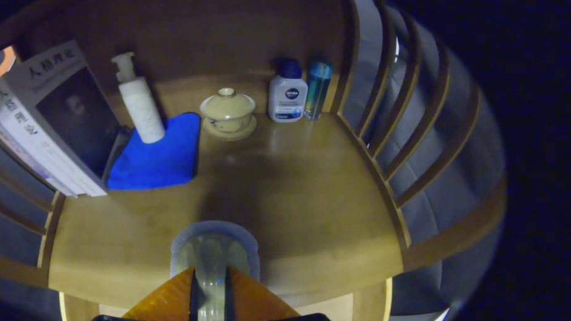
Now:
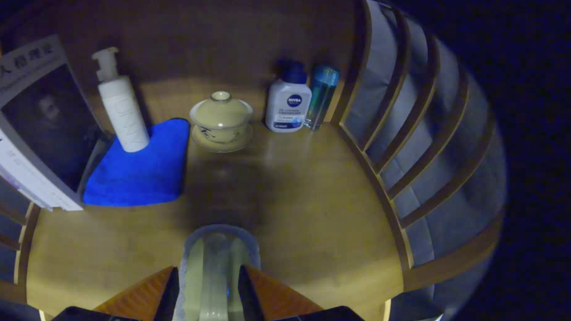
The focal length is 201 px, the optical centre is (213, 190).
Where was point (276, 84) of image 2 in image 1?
[275, 79]
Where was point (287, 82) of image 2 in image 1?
[285, 77]
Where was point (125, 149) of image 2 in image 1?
[144, 140]
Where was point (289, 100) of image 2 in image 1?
[288, 93]
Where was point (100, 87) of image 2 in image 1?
[121, 87]
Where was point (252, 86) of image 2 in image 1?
[254, 82]
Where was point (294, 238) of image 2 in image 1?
[294, 214]
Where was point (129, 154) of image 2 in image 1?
[148, 145]
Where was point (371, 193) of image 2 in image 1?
[368, 176]
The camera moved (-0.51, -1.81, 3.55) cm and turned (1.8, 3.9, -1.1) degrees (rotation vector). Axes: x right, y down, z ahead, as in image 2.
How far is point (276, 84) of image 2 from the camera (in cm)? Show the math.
Same point in image 1: (275, 79)
Lens distortion: too large to triangulate
Depth ≈ 22.7 cm
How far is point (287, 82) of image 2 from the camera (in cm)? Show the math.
Same point in image 1: (285, 77)
Lens distortion: too large to triangulate
Depth ≈ 21.6 cm
